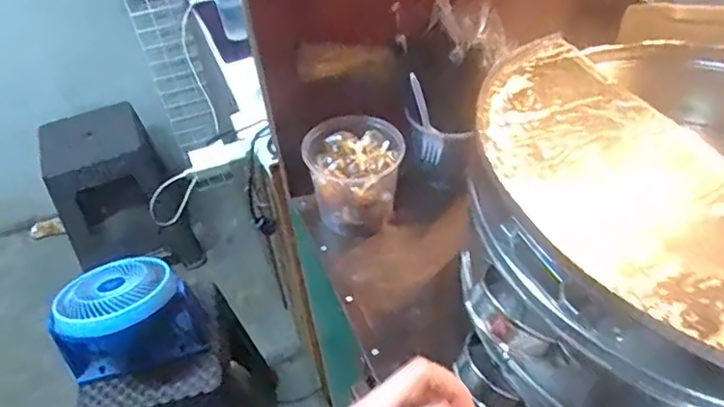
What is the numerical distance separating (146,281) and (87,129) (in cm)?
91.6

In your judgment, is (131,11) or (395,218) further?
(131,11)

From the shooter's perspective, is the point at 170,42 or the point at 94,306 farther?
the point at 170,42

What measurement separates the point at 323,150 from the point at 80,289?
0.602m

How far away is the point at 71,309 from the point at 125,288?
0.093 metres

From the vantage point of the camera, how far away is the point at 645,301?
364 mm

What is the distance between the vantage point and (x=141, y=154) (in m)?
1.763

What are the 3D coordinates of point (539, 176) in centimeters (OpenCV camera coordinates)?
(12.9, -2.0, 43.7)

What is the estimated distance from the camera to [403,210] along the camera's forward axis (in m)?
0.764

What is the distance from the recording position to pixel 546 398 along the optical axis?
506mm

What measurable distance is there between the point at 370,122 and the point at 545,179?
31.3cm

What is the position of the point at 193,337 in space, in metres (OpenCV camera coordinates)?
(-0.331, 0.263, 1.179)

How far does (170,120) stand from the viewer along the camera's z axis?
6.865ft

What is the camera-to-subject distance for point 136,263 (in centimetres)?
111.9

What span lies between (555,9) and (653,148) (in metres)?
0.375

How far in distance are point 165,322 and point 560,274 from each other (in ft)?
3.102

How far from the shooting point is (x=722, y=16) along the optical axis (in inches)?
23.39

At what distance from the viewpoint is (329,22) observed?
2.431 ft

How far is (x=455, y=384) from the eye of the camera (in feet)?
1.160

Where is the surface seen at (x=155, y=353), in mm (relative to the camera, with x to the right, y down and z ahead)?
(-401, 292, 1169)

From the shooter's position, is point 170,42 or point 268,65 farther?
point 170,42

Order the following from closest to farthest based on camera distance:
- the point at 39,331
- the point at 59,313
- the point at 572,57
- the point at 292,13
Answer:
the point at 572,57, the point at 292,13, the point at 59,313, the point at 39,331

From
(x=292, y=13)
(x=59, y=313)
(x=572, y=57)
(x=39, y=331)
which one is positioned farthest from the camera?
(x=39, y=331)
